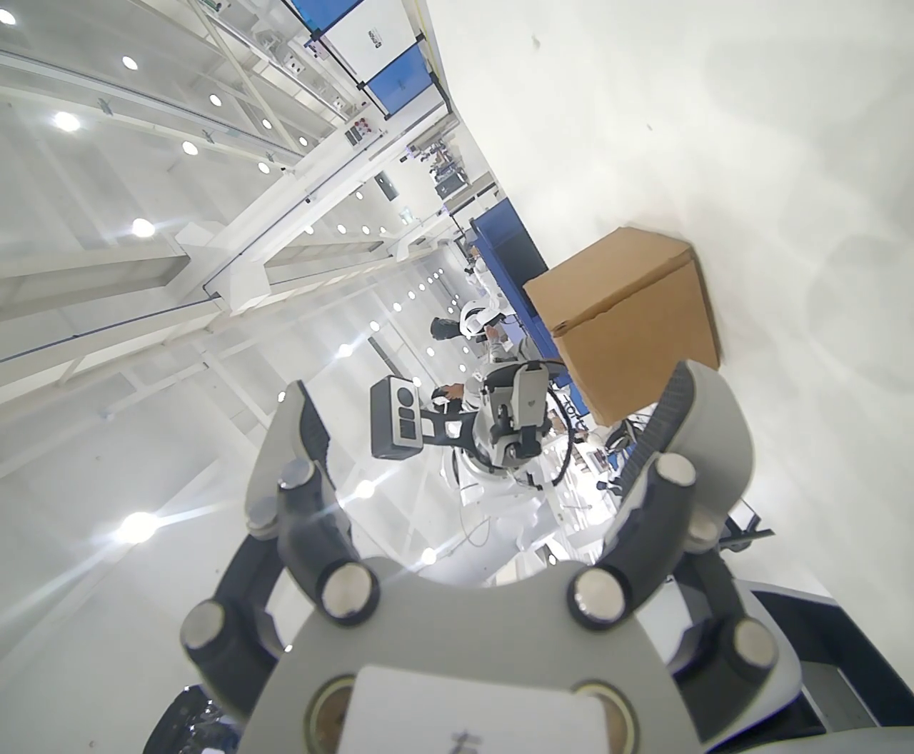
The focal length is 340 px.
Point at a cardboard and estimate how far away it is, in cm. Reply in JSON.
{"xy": [623, 310], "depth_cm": 17.9}
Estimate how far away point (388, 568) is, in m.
0.06
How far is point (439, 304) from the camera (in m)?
6.93
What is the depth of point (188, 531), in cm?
328.4
